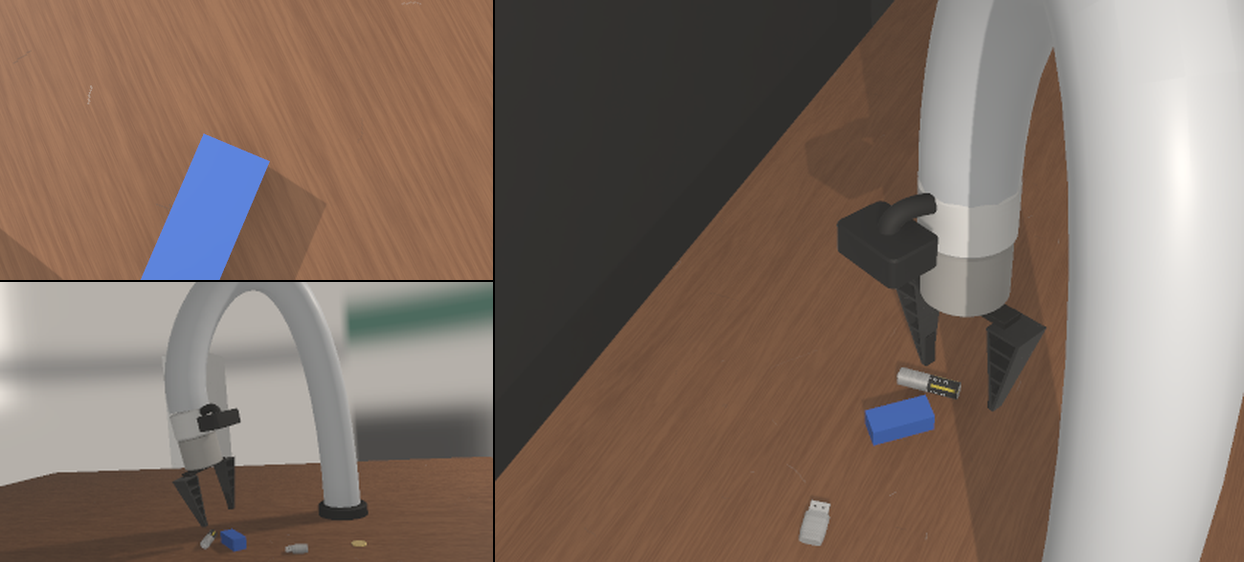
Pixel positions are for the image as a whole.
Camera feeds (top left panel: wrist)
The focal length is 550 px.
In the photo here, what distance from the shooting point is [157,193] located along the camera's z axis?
181 millimetres

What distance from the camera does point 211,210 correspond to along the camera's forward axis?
163 millimetres

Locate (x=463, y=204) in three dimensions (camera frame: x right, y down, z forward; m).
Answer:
(0.068, 0.020, 0.181)

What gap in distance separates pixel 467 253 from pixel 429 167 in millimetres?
29

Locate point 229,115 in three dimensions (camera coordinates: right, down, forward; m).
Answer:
(-0.006, -0.008, 0.184)

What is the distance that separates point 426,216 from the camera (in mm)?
181

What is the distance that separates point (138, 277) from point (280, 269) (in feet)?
0.152

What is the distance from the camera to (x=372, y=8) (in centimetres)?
18.9

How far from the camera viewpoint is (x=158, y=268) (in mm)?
160

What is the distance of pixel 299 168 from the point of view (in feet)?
0.598

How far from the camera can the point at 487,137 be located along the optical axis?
184 millimetres

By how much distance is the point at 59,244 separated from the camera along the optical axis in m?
0.179

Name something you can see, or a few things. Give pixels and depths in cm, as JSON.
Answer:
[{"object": "block", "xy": [203, 224], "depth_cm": 16.2}]
